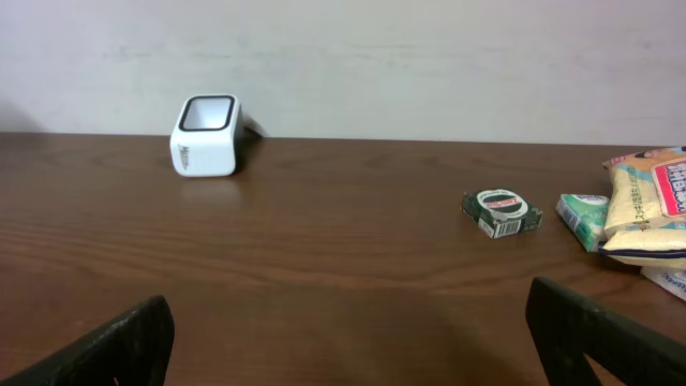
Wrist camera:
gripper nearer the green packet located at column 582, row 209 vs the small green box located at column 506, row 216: small green box
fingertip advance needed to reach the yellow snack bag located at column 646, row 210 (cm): 22
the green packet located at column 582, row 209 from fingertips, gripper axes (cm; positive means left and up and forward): -26, -10, 27
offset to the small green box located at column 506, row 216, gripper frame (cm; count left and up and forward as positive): -18, -11, 26
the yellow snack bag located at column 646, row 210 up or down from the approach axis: down
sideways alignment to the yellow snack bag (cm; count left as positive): -29
